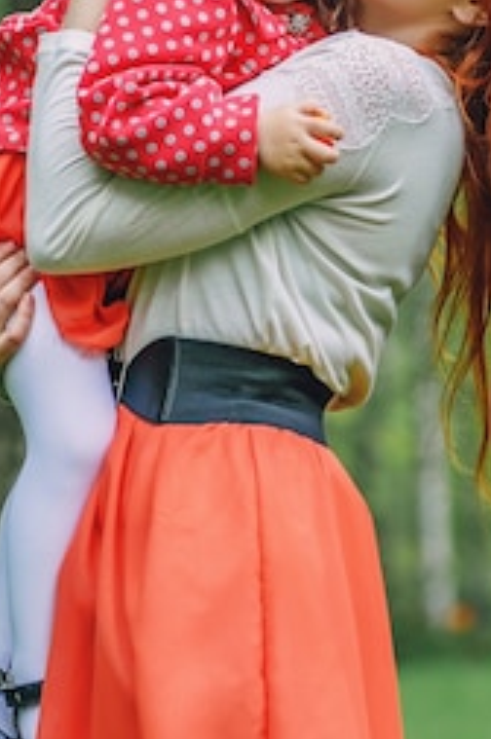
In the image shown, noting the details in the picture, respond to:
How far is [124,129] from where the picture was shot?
2.53 meters

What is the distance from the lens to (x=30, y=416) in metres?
2.86

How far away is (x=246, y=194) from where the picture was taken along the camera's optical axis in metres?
2.62

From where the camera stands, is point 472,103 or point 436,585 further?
point 436,585

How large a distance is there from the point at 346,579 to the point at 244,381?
277 mm

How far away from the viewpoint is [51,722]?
2.73 meters

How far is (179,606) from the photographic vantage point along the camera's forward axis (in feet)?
8.57

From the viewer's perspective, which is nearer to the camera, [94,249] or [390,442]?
[94,249]

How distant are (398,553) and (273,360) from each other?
23.8 metres

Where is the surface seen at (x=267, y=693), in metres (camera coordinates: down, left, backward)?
(0.38, -0.03, -2.62)

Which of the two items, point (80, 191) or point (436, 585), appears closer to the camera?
point (80, 191)

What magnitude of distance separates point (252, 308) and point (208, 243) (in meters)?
0.11

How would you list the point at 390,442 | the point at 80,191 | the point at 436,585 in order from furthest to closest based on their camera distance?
the point at 390,442 > the point at 436,585 > the point at 80,191

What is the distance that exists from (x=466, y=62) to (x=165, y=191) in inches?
20.4

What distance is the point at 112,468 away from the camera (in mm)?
2749

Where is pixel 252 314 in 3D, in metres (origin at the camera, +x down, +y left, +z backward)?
(-0.07, -0.01, -2.71)

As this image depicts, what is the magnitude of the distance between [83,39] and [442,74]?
48 centimetres

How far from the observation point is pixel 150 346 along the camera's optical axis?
2.76 meters

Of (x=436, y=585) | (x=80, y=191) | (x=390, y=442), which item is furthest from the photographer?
(x=390, y=442)

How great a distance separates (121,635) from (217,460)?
0.24 meters

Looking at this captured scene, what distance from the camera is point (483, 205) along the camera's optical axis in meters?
2.99

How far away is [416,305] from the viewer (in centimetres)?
1340

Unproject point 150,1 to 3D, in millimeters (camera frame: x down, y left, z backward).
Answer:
(-438, 113, -2583)
